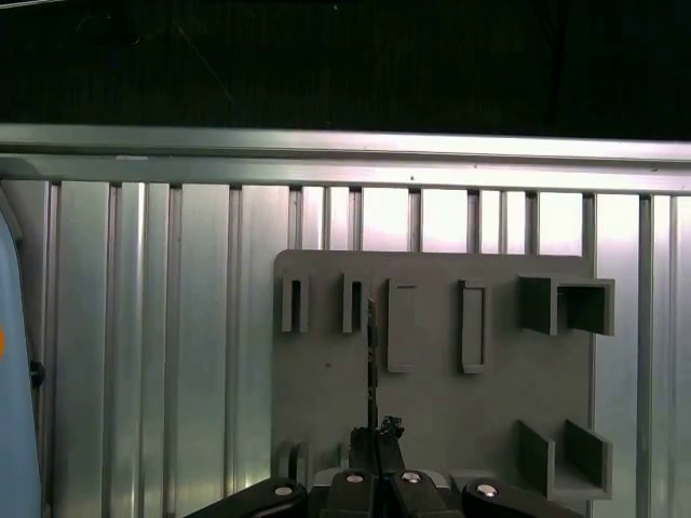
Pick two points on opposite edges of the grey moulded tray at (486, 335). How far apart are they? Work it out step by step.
Physical size ≈ 20.8 cm
Opposite edges: (273, 371), (590, 379)
Size in the image = √((590 − 273)² + (379 − 371)²) = 317 px
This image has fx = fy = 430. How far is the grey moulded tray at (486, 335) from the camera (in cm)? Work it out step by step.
Distance from the camera = focal length × physical size ÷ size in the image = 430 × 20.8 ÷ 317 = 28.2 cm
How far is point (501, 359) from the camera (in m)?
0.278
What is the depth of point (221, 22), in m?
1.046
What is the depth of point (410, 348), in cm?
26.8
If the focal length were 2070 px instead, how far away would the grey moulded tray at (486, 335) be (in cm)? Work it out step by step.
Distance from the camera = focal length × physical size ÷ size in the image = 2070 × 20.8 ÷ 317 = 135.8 cm
